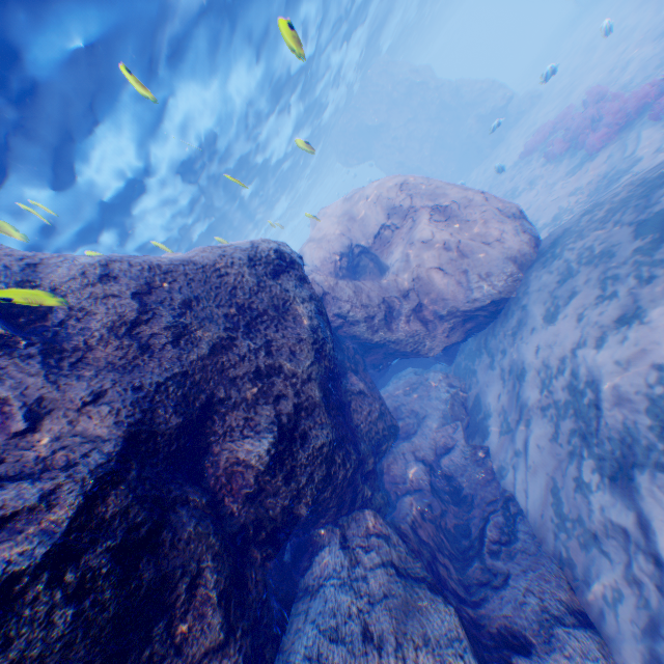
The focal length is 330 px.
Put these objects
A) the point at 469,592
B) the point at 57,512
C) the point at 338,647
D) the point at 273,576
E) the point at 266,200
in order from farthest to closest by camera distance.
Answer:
the point at 266,200 > the point at 469,592 > the point at 273,576 > the point at 338,647 > the point at 57,512

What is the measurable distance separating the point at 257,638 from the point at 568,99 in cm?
2742

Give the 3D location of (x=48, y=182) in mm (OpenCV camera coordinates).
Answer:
(-7559, -3994, 8844)

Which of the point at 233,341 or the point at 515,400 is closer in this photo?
the point at 233,341

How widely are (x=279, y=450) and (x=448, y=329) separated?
592cm

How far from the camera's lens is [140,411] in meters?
3.39

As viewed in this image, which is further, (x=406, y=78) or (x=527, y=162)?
(x=406, y=78)

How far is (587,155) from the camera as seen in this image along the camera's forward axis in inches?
499

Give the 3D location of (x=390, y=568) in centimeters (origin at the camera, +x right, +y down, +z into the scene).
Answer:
(78, 315, 443)

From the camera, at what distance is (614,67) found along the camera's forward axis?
16.3 metres

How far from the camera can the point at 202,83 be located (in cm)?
1163

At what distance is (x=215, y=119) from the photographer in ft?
45.2

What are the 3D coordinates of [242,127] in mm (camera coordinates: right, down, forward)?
(-4376, -9991, 16188)

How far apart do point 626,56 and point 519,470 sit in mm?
21551

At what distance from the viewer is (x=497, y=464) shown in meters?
6.77

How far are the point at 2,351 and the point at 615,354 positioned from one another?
724cm

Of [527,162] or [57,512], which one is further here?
[527,162]

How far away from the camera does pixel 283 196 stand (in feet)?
108

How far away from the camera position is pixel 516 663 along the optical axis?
12.4 feet

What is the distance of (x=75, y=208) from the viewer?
10.3m

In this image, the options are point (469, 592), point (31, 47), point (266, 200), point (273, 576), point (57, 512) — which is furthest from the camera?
point (266, 200)

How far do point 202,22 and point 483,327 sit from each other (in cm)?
1202

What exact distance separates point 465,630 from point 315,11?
2140cm
